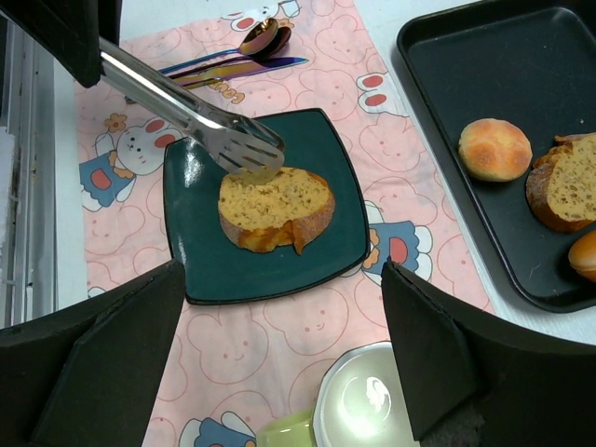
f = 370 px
**Question:** Tell me the distance between the pale cup located at (368, 405) and the teal plate located at (200, 251). I need it in meters.
**Answer:** ~0.20 m

**Question:** The pale cup located at (368, 405) is how far from the camera in meters?
**Answer:** ~0.20 m

**Question:** Along the viewing direction, how far away is the teal plate located at (200, 251) in meters?
**Answer:** ~0.34 m

